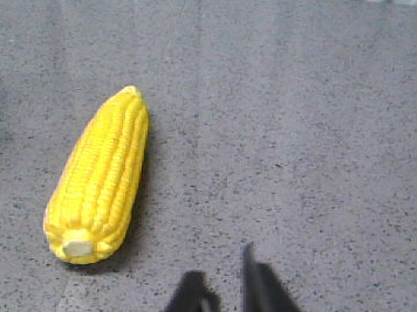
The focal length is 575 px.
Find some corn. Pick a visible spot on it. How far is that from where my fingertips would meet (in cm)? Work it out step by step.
Where the fingertips would meet: at (232, 311), depth ≈ 11.7 cm
Corn: at (101, 176), depth ≈ 35.4 cm
Forward = object depth - fingertip depth = 35.4 - 11.7 = 23.7 cm
Right of the fingertips ≈ -7.4 cm
Down from the fingertips ≈ -1.8 cm
Distance = √(forward² + right² + down²) = √(23.7² + (-7.4)² + (-1.8)²) = 24.9 cm
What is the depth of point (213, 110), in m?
0.51
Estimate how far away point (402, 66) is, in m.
0.60
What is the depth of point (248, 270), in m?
0.36
